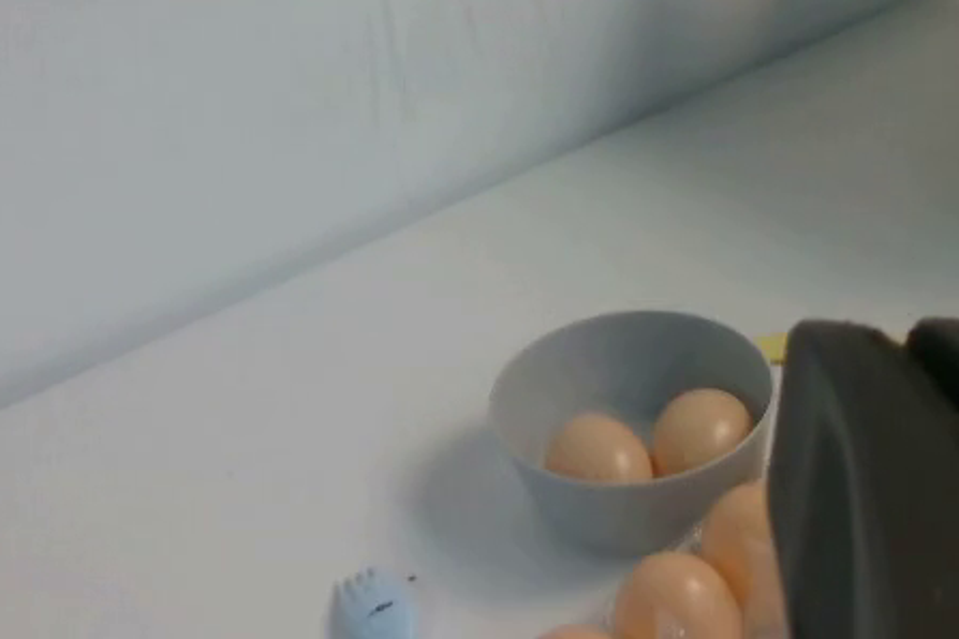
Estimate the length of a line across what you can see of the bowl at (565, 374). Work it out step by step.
Real span ≈ 11.5 cm
Opposite edges: (523, 487), (763, 357)
Apparent span = √((763 − 523)² + (487 − 357)²) = 273 px
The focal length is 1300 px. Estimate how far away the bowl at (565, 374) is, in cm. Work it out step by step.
Depth = focal length × real span ÷ apparent span = 1300 × 11.5 ÷ 273 = 54.8 cm
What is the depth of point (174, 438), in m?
0.678
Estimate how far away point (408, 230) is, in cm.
82.9
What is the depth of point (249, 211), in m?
0.764
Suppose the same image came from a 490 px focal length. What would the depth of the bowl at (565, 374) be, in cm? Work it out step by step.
Depth = focal length × real span ÷ apparent span = 490 × 11.5 ÷ 273 = 20.6 cm
